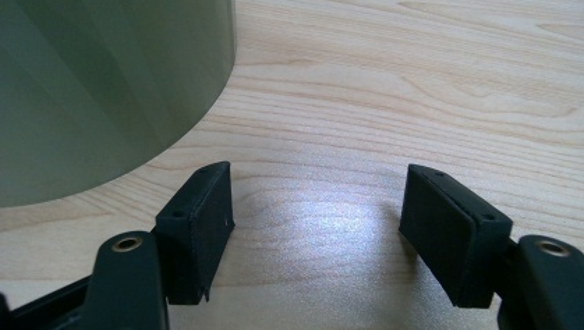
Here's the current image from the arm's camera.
Input: More than 8 cm between the camera and the spot at pixel <304, 87>? Write 1 for yes and 0 for no.
Output: 1
Input: Measure the spot at pixel <339, 66> to the spot at pixel <137, 110>, straight line. (Unit: cm)
Output: 9.3 cm
Input: What's the depth of the spot at pixel <385, 174> in this frame in cm?
Output: 11.8 cm
Input: How far back from the lens is the spot at pixel <488, 261> in cm?
Output: 6.3 cm
Input: Is the camera closer to the spot at pixel <73, 256> than to the spot at pixel <339, 66>? Write 1 for yes and 0 for no.
Output: 1
Input: the depth at the spot at pixel <137, 110> in cm?
Output: 9.8 cm
